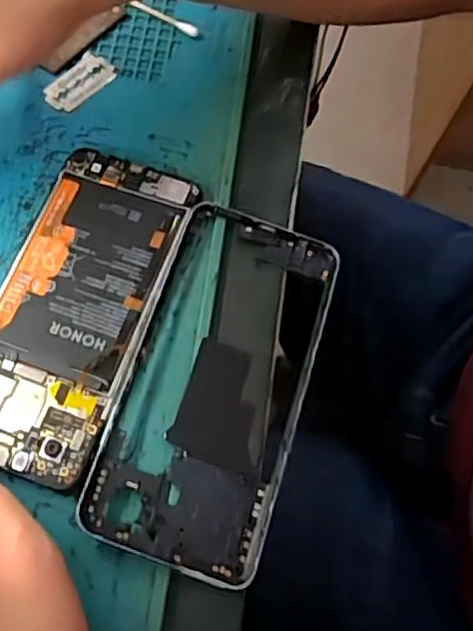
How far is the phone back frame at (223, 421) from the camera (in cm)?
30.4
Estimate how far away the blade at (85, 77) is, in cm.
37.5
